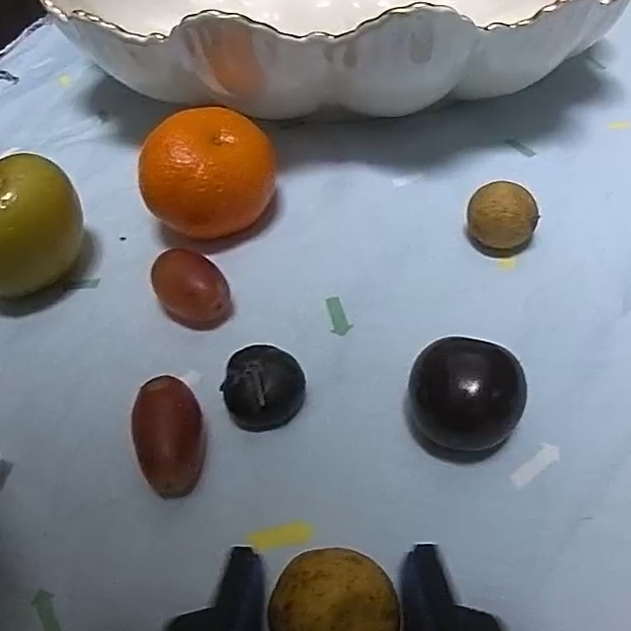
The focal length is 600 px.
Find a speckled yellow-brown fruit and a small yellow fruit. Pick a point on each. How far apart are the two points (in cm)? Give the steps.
Speckled yellow-brown fruit: at (336, 604), depth ≈ 10.3 cm
Small yellow fruit: at (15, 227), depth ≈ 15.9 cm
Difference in the image plane ≈ 13.1 cm
Depth difference = 15.9 − 10.3 = 5.6 cm
Straight-line distance = √(difference in the image plane² + depth difference²) = √(13.1² + 5.6²) = 14.2 cm
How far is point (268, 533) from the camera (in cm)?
13.4
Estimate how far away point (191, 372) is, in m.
0.162
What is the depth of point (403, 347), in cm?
16.2
